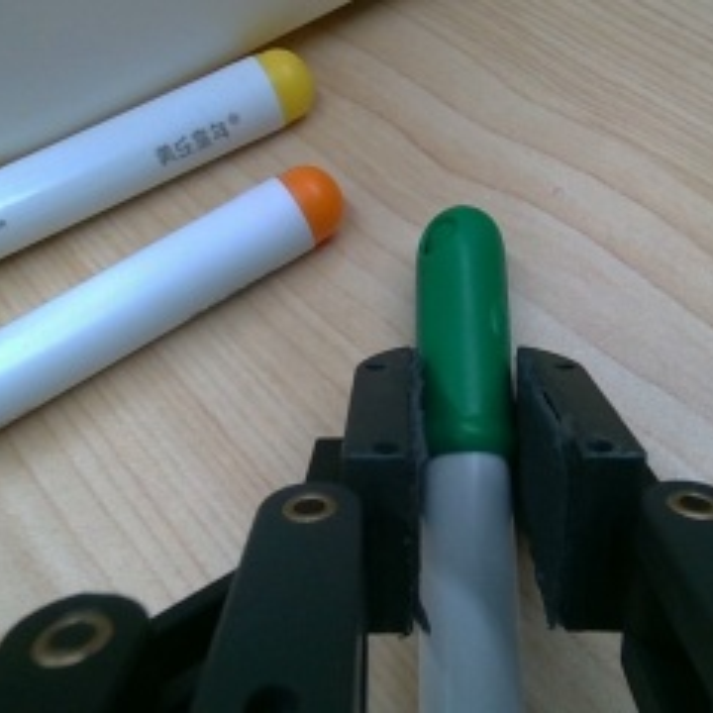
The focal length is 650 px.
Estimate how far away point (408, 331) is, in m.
0.123
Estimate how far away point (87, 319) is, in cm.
10.7
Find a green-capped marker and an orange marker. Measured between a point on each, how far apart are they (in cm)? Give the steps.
Green-capped marker: pixel (464, 319), depth: about 9.3 cm
Orange marker: pixel (81, 337), depth: about 10.7 cm
Offset in the image plane: about 6.3 cm
Depth offset = 10.7 - 9.3 = 1.4 cm
Total distance = sqrt(offset in the image plane^2 + depth offset^2) = sqrt(6.3^2 + 1.4^2) = 6.5 cm
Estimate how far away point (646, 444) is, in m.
0.113
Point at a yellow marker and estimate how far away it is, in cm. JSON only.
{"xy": [51, 161], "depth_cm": 12.2}
